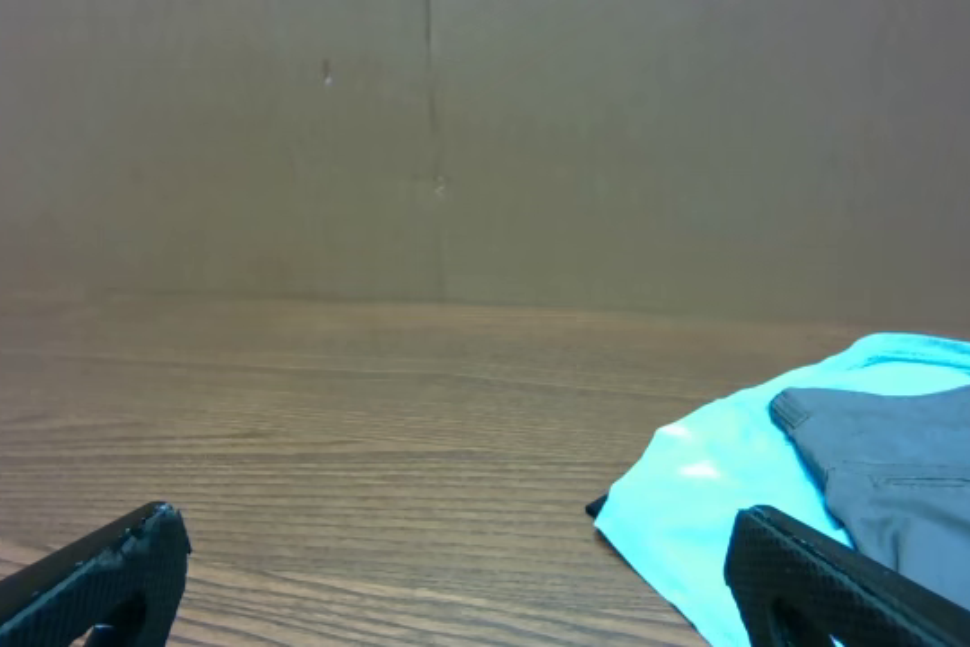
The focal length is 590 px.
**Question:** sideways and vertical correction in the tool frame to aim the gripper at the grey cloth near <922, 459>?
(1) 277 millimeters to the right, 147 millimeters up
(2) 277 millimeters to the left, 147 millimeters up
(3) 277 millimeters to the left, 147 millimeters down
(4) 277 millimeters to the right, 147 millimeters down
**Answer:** 4

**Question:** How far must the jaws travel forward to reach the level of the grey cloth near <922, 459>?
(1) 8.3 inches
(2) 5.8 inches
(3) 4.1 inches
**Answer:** 1

